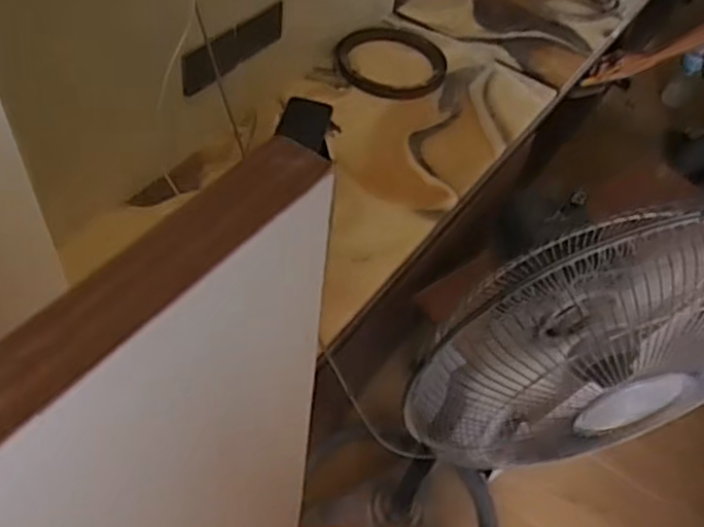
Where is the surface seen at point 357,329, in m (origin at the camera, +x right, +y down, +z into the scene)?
(0.009, 0.108, 1.203)

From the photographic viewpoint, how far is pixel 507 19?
1696 mm

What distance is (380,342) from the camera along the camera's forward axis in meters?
1.206

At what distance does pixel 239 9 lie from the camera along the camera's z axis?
118.7 centimetres

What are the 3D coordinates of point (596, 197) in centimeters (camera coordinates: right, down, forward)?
(52.4, -14.2, 158.6)

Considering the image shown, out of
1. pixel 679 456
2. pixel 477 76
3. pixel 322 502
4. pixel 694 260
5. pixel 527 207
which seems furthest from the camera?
pixel 679 456

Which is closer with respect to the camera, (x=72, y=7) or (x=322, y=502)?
(x=72, y=7)

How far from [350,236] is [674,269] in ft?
1.993

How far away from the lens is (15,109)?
79.7cm

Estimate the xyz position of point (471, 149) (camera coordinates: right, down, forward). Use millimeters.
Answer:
(219, -208, 1352)

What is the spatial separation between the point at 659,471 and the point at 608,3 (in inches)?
48.45

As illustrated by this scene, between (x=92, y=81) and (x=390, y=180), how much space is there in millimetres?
565

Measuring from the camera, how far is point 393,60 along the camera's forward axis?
4.877 ft

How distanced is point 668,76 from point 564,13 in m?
0.724

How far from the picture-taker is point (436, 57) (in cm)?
151.7

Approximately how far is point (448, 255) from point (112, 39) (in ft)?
2.157

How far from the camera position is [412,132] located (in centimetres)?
135.6

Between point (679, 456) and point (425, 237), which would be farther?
point (679, 456)

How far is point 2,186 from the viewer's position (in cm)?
38.7

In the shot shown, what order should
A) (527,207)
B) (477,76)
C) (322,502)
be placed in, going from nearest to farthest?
(527,207)
(322,502)
(477,76)

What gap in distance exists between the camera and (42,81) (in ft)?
2.663

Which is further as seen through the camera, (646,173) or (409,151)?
(646,173)

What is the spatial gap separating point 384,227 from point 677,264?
1.983 feet
